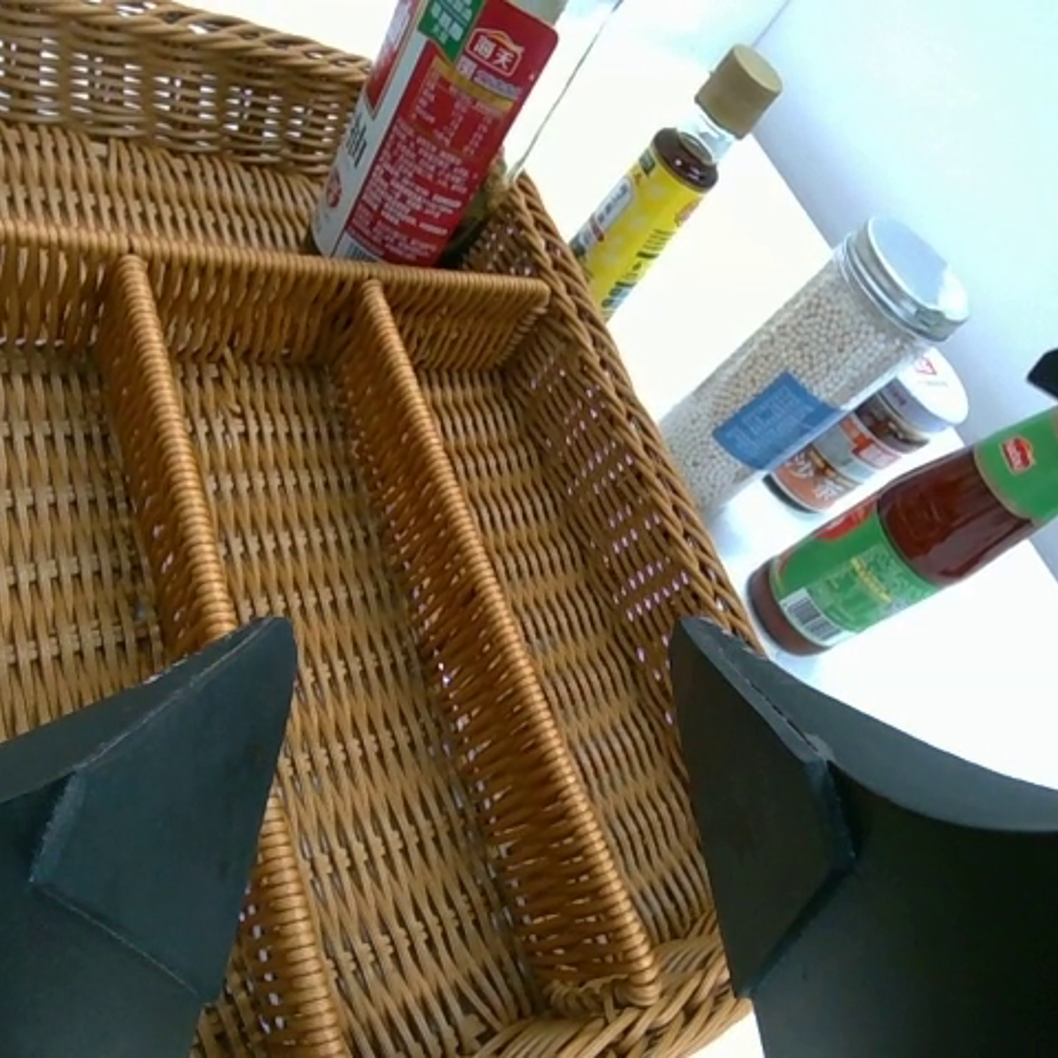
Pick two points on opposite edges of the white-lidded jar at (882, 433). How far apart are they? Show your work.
Real span ≈ 10.8 cm
Edges: (787, 503), (958, 378)
Span in the image = √((958 - 787)² + (503 - 378)²) = 212 px
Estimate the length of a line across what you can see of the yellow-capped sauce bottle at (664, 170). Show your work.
Real span ≈ 3.3 cm
Edges: (642, 153), (699, 198)
Span in the image = √((699 - 642)² + (198 - 153)²) = 73 px
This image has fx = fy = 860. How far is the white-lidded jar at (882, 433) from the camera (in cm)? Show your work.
Depth = focal length × real span / span in the image = 860 × 10.8 / 212 = 43.8 cm
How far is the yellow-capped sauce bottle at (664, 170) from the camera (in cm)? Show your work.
Depth = focal length × real span / span in the image = 860 × 3.3 / 73 = 38.9 cm
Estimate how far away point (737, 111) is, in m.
0.364
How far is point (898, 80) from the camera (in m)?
0.696
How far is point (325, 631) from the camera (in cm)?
29.3
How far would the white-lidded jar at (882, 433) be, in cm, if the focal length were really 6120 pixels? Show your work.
Depth = focal length × real span / span in the image = 6120 × 10.8 / 212 = 311.8 cm
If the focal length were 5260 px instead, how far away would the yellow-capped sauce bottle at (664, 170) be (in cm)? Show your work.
Depth = focal length × real span / span in the image = 5260 × 3.3 / 73 = 237.8 cm
